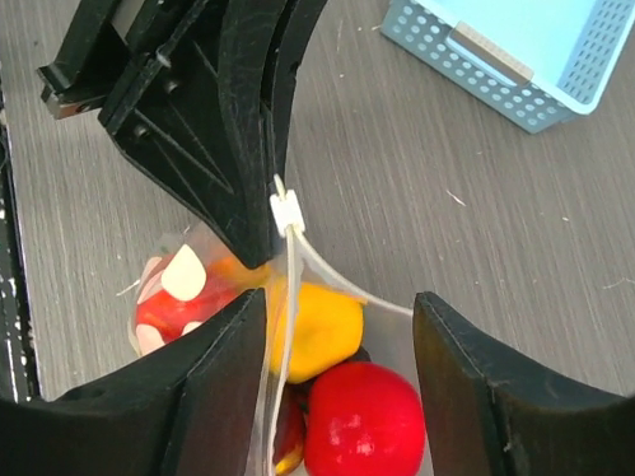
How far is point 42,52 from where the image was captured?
425 mm

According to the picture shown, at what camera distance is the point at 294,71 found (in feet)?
0.632

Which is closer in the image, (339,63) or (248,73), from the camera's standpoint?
(248,73)

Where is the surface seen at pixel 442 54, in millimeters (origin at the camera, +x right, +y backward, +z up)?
(118, -465, 174)

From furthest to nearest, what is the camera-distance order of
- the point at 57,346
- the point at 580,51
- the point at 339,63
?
the point at 580,51, the point at 339,63, the point at 57,346

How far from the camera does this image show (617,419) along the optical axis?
42 millimetres

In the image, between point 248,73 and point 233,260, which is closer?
point 248,73

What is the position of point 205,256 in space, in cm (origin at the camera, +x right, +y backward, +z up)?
(-5.4, -24.5, -0.9)

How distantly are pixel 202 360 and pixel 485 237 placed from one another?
42.4cm

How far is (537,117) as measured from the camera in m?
0.472

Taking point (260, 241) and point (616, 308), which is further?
point (616, 308)

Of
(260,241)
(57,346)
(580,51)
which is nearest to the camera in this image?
(260,241)

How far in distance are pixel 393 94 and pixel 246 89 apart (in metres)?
0.339

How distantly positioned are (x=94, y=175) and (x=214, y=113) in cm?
27.2

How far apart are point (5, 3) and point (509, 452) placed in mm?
512

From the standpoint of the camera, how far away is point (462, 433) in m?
0.087

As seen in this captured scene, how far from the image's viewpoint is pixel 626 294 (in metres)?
0.494

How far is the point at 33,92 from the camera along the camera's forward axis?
0.418 meters

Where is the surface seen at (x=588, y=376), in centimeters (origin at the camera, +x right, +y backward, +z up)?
(26.4, -47.0, -13.5)

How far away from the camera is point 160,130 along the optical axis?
191 mm

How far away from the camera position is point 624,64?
0.552m

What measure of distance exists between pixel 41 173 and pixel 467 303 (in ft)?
1.247

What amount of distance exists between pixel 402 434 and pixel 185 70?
0.733 ft
